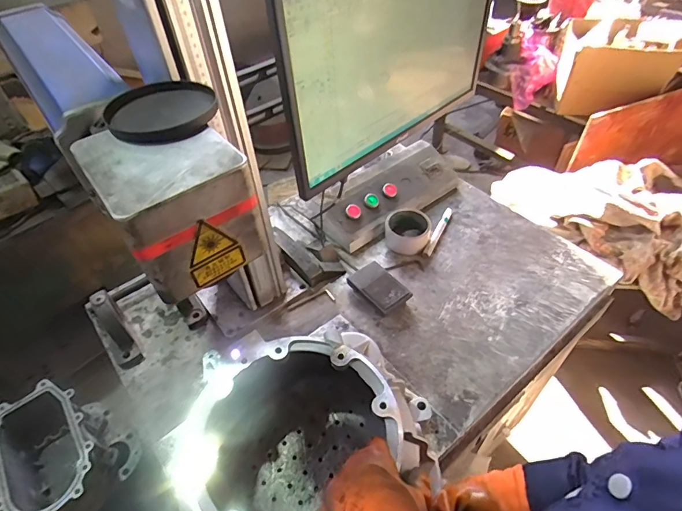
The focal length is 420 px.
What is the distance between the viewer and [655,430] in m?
1.41

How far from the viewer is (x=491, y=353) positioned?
27.17 inches

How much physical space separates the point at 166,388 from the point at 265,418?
0.18m

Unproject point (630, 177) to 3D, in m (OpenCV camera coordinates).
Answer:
(0.932, -0.252, 1.363)

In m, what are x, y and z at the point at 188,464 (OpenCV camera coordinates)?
(-0.208, 0.284, 0.575)

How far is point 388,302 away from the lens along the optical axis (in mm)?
736

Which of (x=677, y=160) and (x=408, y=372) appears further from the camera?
(x=677, y=160)

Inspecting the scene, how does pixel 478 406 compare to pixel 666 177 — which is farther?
pixel 666 177

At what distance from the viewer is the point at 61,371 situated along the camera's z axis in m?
1.64

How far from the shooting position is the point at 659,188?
1.38 m

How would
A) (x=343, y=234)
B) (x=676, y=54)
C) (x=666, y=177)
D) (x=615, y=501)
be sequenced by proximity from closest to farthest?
(x=615, y=501) → (x=343, y=234) → (x=666, y=177) → (x=676, y=54)

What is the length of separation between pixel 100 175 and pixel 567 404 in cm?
165.5

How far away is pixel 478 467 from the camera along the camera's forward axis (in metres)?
0.94

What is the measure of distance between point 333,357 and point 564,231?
2.938 feet

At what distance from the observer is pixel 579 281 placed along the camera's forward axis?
789mm

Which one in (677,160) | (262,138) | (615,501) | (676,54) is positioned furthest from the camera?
(677,160)

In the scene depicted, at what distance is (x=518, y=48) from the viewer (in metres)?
2.14

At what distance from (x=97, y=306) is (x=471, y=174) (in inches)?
95.87

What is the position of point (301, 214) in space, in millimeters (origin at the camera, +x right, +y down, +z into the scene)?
(-87, -91, 929)

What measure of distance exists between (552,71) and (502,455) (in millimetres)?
1736

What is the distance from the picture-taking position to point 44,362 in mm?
1605

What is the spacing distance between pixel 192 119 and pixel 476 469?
0.94 metres

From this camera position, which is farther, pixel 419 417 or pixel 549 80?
pixel 549 80
